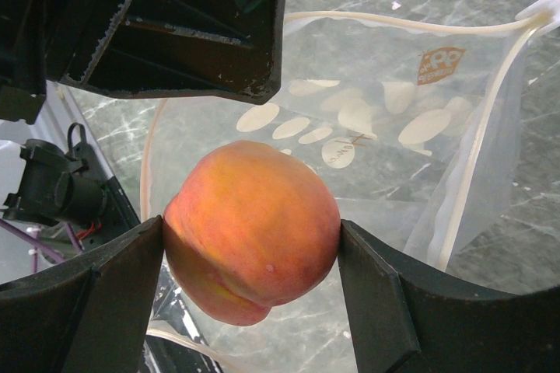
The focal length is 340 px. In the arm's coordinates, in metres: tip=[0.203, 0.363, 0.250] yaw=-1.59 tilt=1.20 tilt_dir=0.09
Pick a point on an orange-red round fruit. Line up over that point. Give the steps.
Orange-red round fruit: pixel (253, 203)
Spot straight below the gripper: (252, 227)
Offset right in the picture ≈ 0.011 m
Offset up in the picture ≈ 0.002 m
Picture right, in the arm's axes = (cos(yaw), sin(yaw)) = (cos(-1.59), sin(-1.59)) = (-0.019, -1.000)
Picture up, in the arm's axes = (-sin(yaw), cos(yaw)) = (1.000, -0.019)
Move = offset right · picture right + offset up · picture up = 0.011 · (-0.019, -1.000) + 0.002 · (1.000, -0.019) = (0.002, -0.011) m
Goal = tip + move = (0.203, 0.363) + (0.002, -0.011) = (0.205, 0.352) m
Distance to move = √(0.002² + (-0.011)²) = 0.011 m
Lined up to begin with (within 0.02 m)? 0.011 < 0.02, so yes
